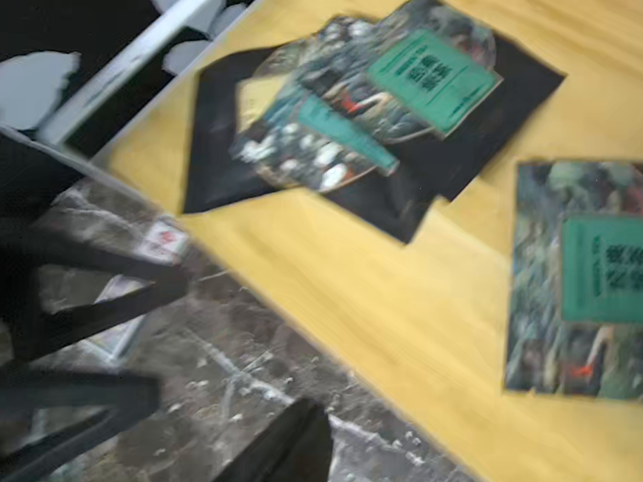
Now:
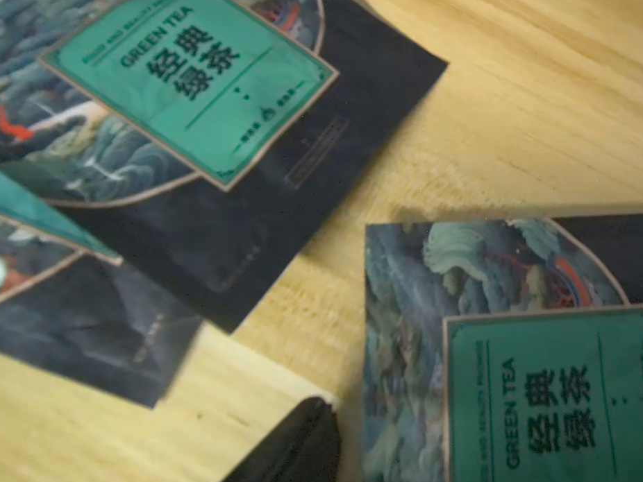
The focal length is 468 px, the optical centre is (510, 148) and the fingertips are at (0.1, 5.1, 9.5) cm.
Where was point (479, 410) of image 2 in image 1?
[578, 261]
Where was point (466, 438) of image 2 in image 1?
[570, 275]
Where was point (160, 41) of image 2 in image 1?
[414, 62]
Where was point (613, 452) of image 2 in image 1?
out of view
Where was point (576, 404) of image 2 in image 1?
[639, 266]
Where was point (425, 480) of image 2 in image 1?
[547, 296]
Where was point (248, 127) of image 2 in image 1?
[456, 106]
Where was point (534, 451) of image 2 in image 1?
[610, 288]
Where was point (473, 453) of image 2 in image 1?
[574, 284]
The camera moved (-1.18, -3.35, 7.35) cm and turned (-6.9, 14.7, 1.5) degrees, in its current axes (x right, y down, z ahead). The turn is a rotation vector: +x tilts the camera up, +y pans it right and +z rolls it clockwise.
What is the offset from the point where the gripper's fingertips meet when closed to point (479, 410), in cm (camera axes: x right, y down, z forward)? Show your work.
Same point in image 1: (578, 261)
Lens distortion: small
With the camera's turn undone = (578, 261) rotated by (6.9, -14.7, -1.5) degrees = (459, 202)
Shift in y = 202 - 410 = -208 px
Pixels from centre = 202 - 148 = 54 px
Depth = (focal length * move down - pixels from centre * move ahead) / shift = (468 * (-3.35) - 54 * 7.35) / (-208) = (-1567.8 - 396.9) / (-208) = -1964.7 / (-208) = 9.4 cm
Right of the camera: about -0.6 cm
Down from the camera: about 5.0 cm
From the fingertips = (right, down, depth) - fingertips = (-0.6, 5.0, 9.4) - (0.1, 5.1, 9.5) = (-0.7, -0.1, -0.1) cm
If I closed now, would that point be between the fingertips? yes
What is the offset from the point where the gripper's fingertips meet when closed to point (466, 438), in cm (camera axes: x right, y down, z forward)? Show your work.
Same point in image 1: (570, 275)
Lens distortion: small
With the camera's turn undone = (570, 275) rotated by (6.9, -14.7, -1.5) degrees = (452, 216)
Shift in y = 216 - 438 = -222 px
Pixels from centre = 216 - 148 = 68 px
Depth = (focal length * move down - pixels from centre * move ahead) / shift = (468 * (-3.35) - 68 * 7.35) / (-222) = (-1567.8 - 499.8) / (-222) = -2067.6 / (-222) = 9.3 cm
Right of the camera: about -0.9 cm
Down from the camera: about 5.4 cm
From the fingertips = (right, down, depth) - fingertips = (-0.9, 5.4, 9.3) - (0.1, 5.1, 9.5) = (-1.0, 0.3, -0.2) cm
If I closed now, would that point be between the fingertips? yes
